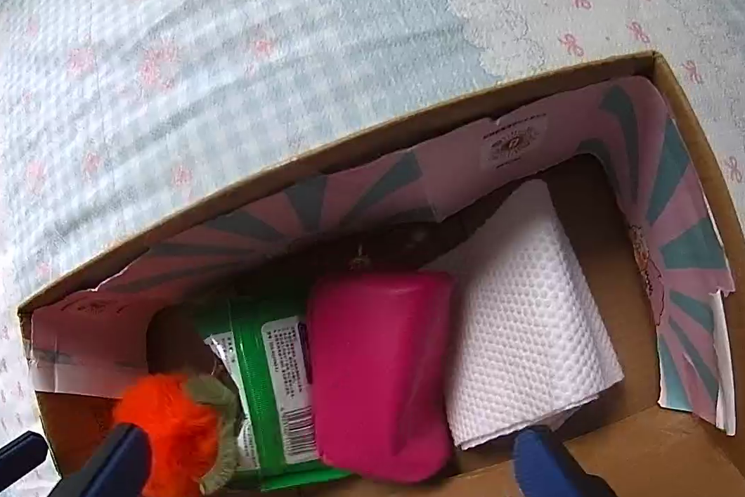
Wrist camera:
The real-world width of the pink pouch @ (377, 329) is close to 6 centimetres.
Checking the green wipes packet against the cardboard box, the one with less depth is the cardboard box.
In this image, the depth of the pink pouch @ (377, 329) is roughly 19 centimetres.
